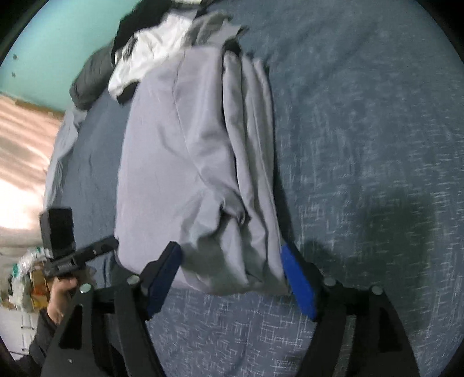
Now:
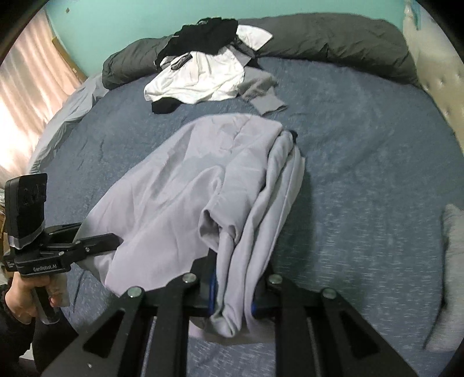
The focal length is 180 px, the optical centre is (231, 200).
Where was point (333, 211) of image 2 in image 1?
[355, 108]
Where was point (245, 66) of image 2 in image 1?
[194, 18]
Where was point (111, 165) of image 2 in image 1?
[99, 174]
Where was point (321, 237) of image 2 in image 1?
[352, 150]
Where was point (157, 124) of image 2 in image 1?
[126, 112]
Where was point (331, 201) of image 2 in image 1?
[345, 96]
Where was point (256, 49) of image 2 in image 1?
[199, 3]
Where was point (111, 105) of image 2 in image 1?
[92, 122]
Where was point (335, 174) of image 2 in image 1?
[336, 64]
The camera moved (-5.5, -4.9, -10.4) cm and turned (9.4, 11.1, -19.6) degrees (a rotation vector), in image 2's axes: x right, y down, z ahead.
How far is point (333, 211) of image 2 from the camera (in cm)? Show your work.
Match in image 1: (355, 108)
Lens distortion: too large to triangulate
Depth ≈ 28.4 cm
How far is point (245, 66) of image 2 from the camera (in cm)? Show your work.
Match in image 1: (194, 18)
Lens distortion: too large to triangulate
Depth ≈ 53.0 cm
